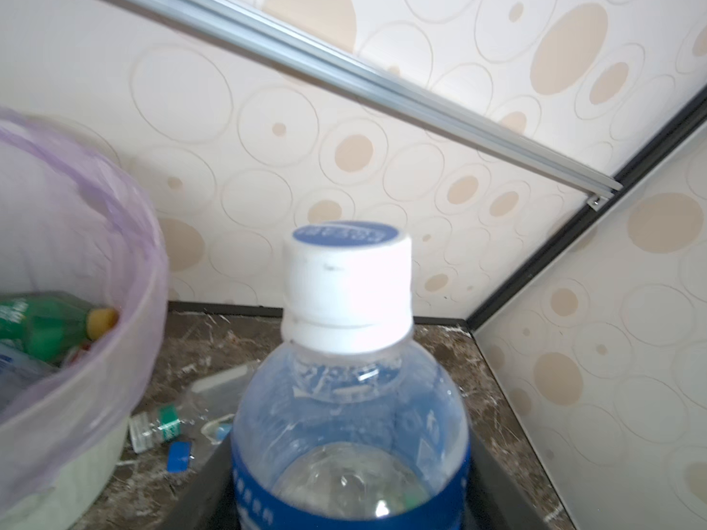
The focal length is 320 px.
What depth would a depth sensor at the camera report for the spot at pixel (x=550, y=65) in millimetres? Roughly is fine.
about 444 mm
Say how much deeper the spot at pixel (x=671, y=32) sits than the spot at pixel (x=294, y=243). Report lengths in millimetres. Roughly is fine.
about 383 mm
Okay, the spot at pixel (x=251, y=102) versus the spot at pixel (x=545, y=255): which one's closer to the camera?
the spot at pixel (x=251, y=102)
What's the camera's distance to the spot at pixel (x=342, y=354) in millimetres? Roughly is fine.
about 73 mm
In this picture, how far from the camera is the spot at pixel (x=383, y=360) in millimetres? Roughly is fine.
about 76 mm
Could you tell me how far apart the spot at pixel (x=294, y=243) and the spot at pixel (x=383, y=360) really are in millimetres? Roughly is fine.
about 33 mm
